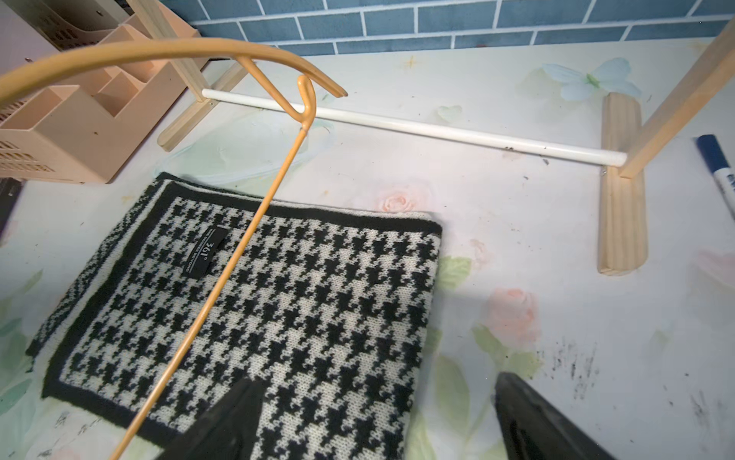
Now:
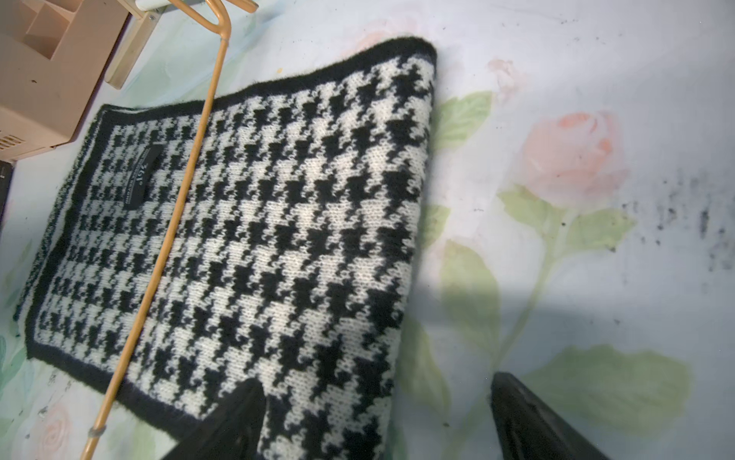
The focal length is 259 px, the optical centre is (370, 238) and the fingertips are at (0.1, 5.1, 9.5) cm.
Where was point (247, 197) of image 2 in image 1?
[305, 296]
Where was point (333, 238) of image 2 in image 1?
[370, 341]
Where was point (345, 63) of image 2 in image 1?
[385, 221]
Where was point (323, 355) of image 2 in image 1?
[360, 426]
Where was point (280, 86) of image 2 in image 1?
[335, 217]
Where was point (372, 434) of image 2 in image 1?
out of view
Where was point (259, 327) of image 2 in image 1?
[310, 400]
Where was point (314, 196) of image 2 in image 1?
[358, 308]
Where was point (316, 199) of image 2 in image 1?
[359, 310]
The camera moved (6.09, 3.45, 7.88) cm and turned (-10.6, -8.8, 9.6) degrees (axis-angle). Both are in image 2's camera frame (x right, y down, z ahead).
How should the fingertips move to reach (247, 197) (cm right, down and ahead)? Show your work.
In image 1: (305, 296)
Lens distortion: small
With the camera's turn undone = (305, 296) rotated by (10.6, 8.8, -9.6) degrees = (353, 253)
Shift in x = 353 - 247 = 106 px
Pixels from centre = 353 - 370 = -17 px
Depth = (focal length * move right - pixels from centre * move ahead) / shift = (259 * 6.09 - (-17) * 7.88) / 106 = (1577.31 - (-133.96)) / 106 = 1711.27 / 106 = 16.1 cm
Right of the camera ~ -7.7 cm
Down from the camera ~ -2.4 cm
From the fingertips = (right, down, depth) - fingertips = (-7.7, -2.4, 16.1) - (0.1, 5.1, 9.5) = (-7.8, -7.5, 6.6) cm
If I closed now, would that point be between the fingertips? no
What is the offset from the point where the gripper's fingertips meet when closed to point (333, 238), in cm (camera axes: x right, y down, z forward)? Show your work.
In image 1: (370, 341)
Lens distortion: small
With the camera's turn undone = (370, 341) rotated by (10.6, 8.8, -9.6) degrees = (422, 285)
Shift in x = 422 - 333 = 89 px
Pixels from centre = 422 - 370 = 52 px
Depth = (focal length * move right - pixels from centre * move ahead) / shift = (259 * 6.09 - 52 * 7.88) / 89 = (1577.31 - 409.76) / 89 = 1167.55 / 89 = 13.1 cm
Right of the camera = (x - centre x) * depth / focal length = (333 - 370) * 13.1 / 259 = -1.9 cm
Down from the camera = (y - centre y) * depth / focal length = (238 - 238) * 13.1 / 259 = 0.0 cm
From the fingertips = (right, down, depth) - fingertips = (-1.9, 0.0, 13.1) - (0.1, 5.1, 9.5) = (-2.0, -5.1, 3.6) cm
If I closed now, would that point be between the fingertips? no
